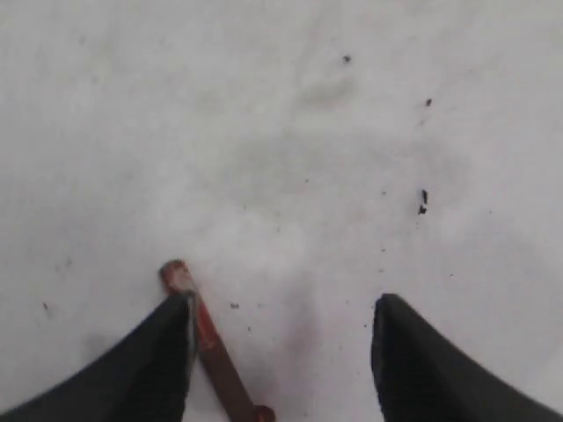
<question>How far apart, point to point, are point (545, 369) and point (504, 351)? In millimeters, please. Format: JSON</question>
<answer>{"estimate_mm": 31}</answer>
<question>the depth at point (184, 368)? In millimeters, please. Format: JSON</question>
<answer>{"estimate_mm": 96}</answer>
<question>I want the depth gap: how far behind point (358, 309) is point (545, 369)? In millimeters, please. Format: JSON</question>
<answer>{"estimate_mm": 35}</answer>
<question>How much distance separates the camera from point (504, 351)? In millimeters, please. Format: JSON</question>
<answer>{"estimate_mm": 203}</answer>
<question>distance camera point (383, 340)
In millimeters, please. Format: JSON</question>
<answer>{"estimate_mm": 101}</answer>
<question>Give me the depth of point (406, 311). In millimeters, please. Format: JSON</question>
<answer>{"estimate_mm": 98}</answer>
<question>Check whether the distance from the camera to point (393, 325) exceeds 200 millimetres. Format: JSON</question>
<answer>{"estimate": false}</answer>
